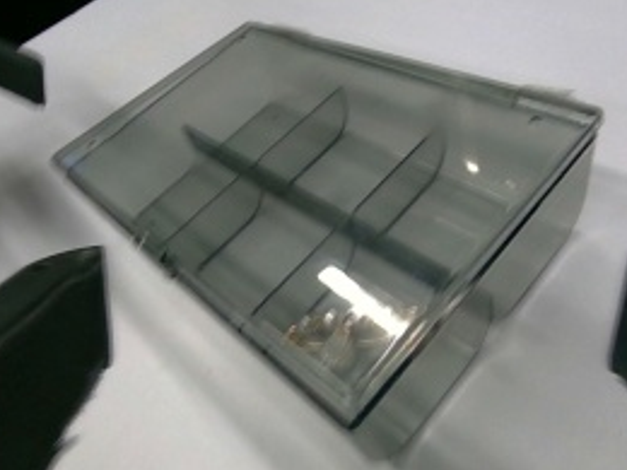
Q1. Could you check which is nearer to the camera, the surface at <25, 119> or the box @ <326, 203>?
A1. The box @ <326, 203>

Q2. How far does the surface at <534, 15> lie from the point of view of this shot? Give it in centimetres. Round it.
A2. About 29 centimetres

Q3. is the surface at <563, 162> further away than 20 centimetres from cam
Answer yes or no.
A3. No

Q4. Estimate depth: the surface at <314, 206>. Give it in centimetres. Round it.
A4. About 23 centimetres

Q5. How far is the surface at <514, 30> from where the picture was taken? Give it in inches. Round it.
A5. About 11 inches

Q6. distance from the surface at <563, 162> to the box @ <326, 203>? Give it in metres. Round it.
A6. About 0.10 metres

